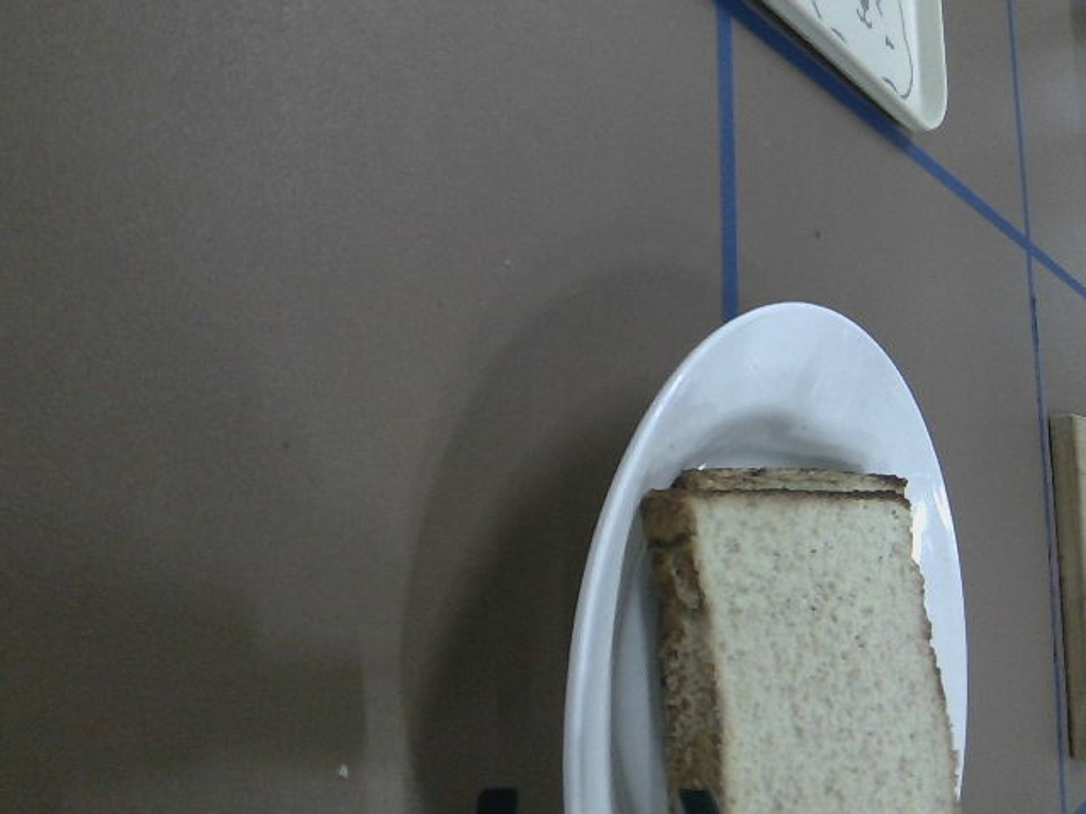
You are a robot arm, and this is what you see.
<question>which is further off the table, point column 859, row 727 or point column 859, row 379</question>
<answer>Point column 859, row 727 is higher.</answer>
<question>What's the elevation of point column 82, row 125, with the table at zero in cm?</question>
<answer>It's 0.0 centimeters up.</answer>
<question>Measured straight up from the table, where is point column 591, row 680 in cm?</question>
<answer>Its height is 3.8 centimeters.</answer>
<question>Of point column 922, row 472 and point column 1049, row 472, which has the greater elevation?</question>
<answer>It's point column 922, row 472.</answer>
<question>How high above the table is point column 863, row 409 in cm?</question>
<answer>Its height is 3.2 centimeters.</answer>
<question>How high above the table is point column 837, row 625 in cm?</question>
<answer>It's 5.2 centimeters up.</answer>
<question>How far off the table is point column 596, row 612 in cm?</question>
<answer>It's 3.8 centimeters up.</answer>
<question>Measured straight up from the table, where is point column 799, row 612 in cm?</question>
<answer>Its height is 4.9 centimeters.</answer>
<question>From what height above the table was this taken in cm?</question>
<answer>The camera is at 14.9 centimeters.</answer>
